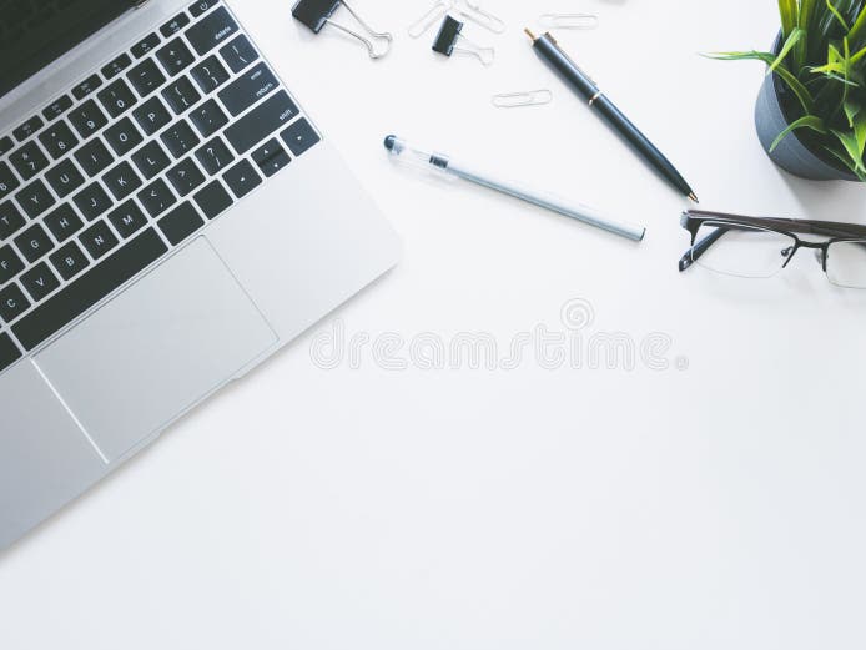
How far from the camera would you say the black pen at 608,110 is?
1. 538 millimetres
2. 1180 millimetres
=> 1. 538 millimetres
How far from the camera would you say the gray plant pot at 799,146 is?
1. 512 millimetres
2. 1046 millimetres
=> 1. 512 millimetres
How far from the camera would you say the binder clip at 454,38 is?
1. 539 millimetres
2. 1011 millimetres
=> 1. 539 millimetres
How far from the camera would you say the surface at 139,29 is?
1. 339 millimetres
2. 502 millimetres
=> 2. 502 millimetres
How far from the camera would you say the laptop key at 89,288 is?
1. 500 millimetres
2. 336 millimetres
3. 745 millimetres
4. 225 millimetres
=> 1. 500 millimetres
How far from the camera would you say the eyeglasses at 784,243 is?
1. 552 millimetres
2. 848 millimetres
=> 1. 552 millimetres
